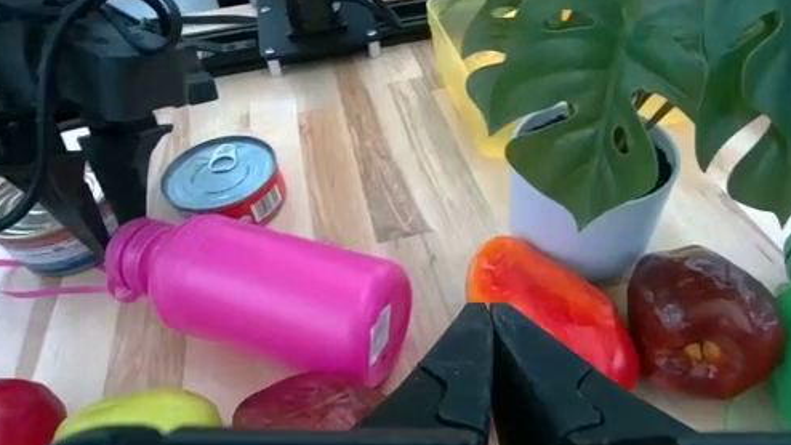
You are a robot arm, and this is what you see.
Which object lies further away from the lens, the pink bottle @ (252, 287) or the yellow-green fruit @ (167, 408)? pink bottle
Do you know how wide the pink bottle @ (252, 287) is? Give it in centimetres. 6.4
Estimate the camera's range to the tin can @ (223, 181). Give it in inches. 15.1
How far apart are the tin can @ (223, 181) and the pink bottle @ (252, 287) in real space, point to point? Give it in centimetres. 14.4
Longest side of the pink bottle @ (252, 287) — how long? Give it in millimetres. 177
